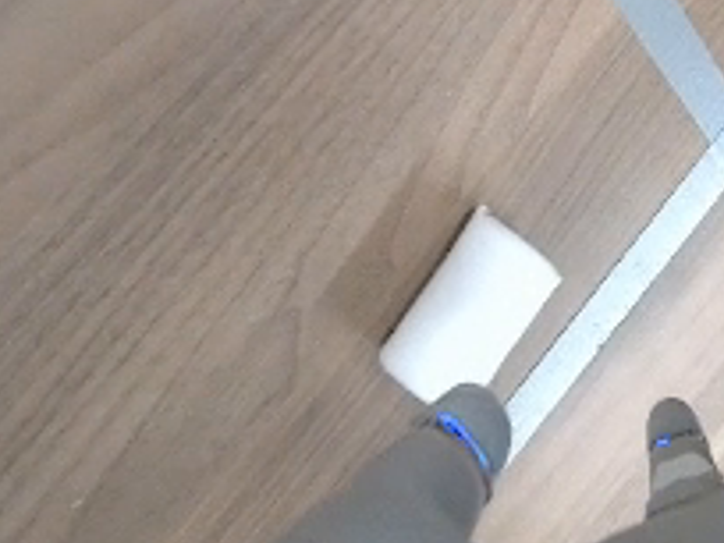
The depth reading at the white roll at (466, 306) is 24.2cm.
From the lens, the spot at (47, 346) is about 24.2cm away.
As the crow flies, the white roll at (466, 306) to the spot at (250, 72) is 8.3cm.
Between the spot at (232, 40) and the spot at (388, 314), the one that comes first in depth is the spot at (232, 40).
